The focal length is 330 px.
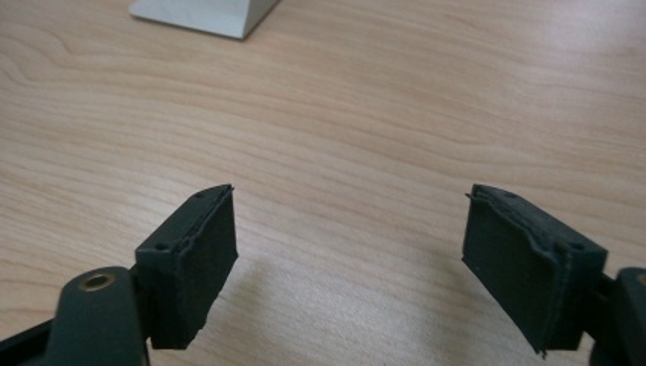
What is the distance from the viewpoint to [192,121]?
153 millimetres

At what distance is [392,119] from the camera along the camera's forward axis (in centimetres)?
15.1

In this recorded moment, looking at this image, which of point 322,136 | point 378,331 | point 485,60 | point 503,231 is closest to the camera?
point 503,231

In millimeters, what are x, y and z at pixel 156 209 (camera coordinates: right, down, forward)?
(-64, 10, 128)

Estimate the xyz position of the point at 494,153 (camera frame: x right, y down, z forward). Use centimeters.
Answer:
(7.3, -1.2, 14.0)

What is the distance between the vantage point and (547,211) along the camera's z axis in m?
0.125

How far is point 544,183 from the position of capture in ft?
0.430

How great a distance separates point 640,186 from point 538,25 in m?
0.108

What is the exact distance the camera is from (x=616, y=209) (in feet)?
0.407

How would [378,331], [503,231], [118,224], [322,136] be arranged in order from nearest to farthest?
1. [503,231]
2. [378,331]
3. [118,224]
4. [322,136]

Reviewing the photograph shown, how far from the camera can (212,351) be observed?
0.332 ft

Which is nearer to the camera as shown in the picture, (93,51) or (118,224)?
(118,224)

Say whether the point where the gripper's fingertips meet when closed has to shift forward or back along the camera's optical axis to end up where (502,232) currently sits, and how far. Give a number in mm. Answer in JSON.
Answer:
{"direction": "back", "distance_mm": 35}

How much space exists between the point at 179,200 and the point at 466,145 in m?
0.121

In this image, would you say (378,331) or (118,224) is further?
(118,224)

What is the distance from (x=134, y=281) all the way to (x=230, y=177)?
0.248ft

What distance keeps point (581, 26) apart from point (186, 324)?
0.790 ft

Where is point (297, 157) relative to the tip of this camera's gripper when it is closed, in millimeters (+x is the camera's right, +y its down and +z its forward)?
(-19, -17, 28)

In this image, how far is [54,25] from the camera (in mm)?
199

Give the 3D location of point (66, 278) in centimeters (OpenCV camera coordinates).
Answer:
(-8.9, 3.3, 11.4)

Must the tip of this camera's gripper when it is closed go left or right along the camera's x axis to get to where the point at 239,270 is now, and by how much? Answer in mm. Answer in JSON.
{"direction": "left", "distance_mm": 37}

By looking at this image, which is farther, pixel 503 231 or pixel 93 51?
pixel 93 51

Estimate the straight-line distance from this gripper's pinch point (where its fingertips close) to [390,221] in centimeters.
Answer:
2.2

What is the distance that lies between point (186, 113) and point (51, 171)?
60 millimetres

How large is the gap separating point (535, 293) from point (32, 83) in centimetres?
23.1

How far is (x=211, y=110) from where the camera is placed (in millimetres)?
157

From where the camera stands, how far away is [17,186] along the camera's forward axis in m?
0.135
